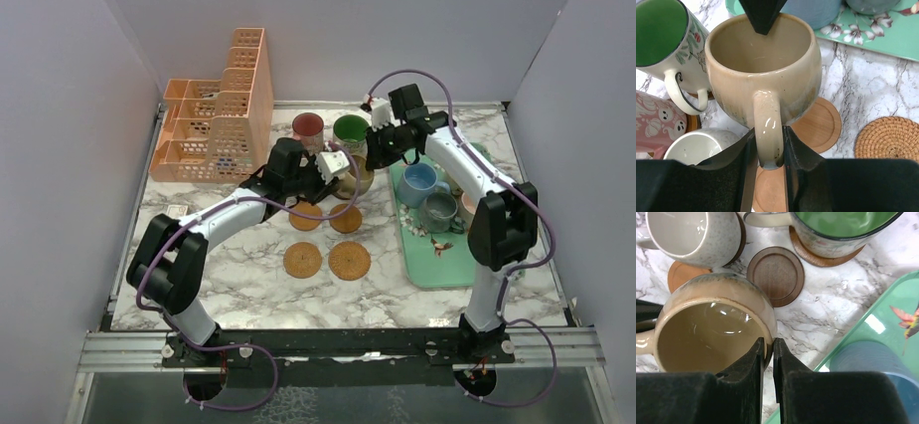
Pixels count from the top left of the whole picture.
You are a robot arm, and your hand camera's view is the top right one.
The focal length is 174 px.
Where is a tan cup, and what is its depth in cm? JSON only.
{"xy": [764, 66], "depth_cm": 19.2}
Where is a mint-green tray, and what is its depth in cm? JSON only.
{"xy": [883, 35], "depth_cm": 27.9}
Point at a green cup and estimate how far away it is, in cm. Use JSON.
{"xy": [657, 31], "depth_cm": 25.4}
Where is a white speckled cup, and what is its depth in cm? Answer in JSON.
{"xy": [698, 144], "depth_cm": 23.3}
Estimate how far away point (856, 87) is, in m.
0.273
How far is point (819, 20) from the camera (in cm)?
28.1
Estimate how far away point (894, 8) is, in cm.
28.6
